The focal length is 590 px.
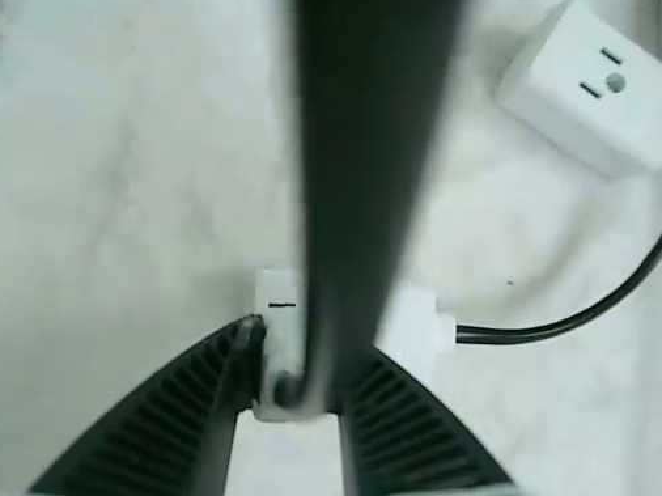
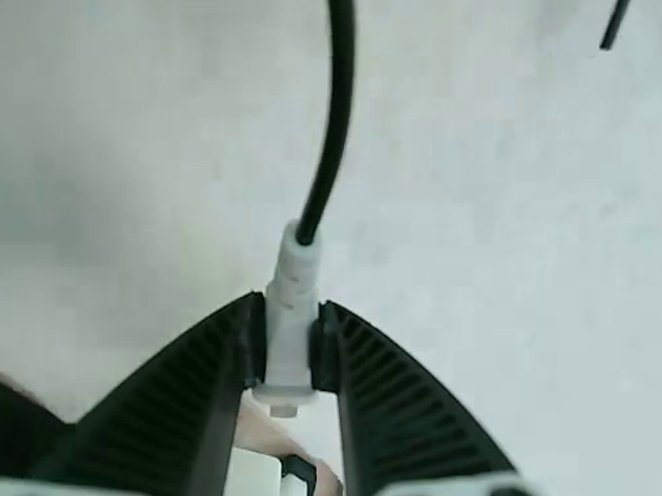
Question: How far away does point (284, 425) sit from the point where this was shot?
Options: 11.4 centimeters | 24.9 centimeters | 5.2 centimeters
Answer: 24.9 centimeters

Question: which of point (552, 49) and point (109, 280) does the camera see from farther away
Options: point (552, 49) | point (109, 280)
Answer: point (109, 280)

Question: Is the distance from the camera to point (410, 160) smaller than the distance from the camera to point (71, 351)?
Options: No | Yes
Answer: Yes

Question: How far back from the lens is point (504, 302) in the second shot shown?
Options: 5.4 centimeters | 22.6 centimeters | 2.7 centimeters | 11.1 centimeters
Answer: 22.6 centimeters

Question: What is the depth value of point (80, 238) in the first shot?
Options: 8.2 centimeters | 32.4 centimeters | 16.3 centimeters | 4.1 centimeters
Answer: 16.3 centimeters

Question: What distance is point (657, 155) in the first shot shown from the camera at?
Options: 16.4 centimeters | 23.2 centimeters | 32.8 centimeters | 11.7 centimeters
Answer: 16.4 centimeters

